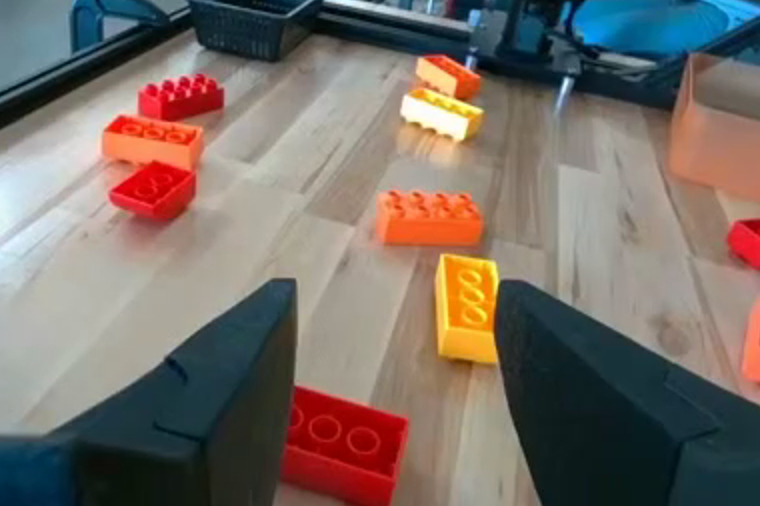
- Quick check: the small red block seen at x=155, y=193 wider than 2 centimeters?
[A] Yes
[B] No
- A
